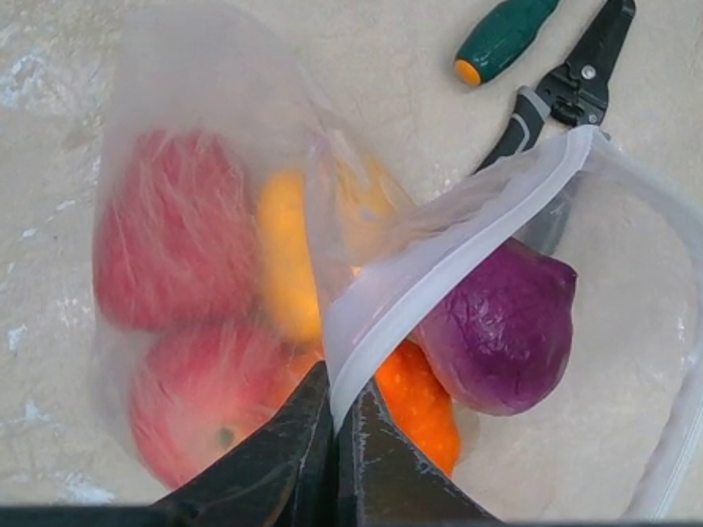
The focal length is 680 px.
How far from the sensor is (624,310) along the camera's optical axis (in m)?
0.37

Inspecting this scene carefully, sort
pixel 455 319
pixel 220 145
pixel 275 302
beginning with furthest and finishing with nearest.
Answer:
pixel 220 145, pixel 275 302, pixel 455 319

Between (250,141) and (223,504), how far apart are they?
27.4 centimetres

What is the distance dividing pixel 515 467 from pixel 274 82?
0.24 meters

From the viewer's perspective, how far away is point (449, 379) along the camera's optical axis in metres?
0.23

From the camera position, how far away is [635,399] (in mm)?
370

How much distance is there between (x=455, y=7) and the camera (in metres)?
0.36

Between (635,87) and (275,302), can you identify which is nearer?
(275,302)

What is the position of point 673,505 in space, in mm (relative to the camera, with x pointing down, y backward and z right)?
(136, -373, 181)

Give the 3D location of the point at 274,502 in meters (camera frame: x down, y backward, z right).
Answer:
(0.026, -0.076, -0.008)

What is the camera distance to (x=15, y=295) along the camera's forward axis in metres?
0.34

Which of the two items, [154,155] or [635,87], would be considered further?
[635,87]

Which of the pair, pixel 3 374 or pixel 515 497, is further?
pixel 515 497

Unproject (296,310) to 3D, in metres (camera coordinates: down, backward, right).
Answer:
(0.019, -0.278, -0.022)

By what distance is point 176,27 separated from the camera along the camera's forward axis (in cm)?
34.9

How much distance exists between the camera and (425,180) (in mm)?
359

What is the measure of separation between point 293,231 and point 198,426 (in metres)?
0.09

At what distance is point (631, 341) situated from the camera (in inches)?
14.56

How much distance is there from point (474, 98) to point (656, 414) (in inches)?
7.92

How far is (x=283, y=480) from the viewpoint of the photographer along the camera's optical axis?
8.3cm

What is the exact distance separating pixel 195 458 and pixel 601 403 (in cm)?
22.2

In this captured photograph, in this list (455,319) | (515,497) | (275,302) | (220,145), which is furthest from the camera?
(515,497)

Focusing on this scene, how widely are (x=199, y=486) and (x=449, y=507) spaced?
3.0 cm
